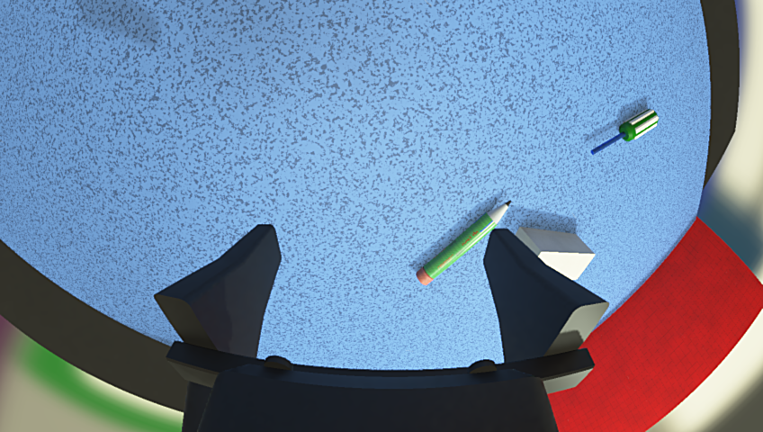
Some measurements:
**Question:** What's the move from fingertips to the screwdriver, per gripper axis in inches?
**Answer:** 9.7 in to the right, 1.1 in up, 5.6 in forward

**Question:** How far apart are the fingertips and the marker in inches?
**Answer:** 6.2 in

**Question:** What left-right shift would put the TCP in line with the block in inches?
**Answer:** 6.7 in to the right

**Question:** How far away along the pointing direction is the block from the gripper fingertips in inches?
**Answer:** 4.7 in

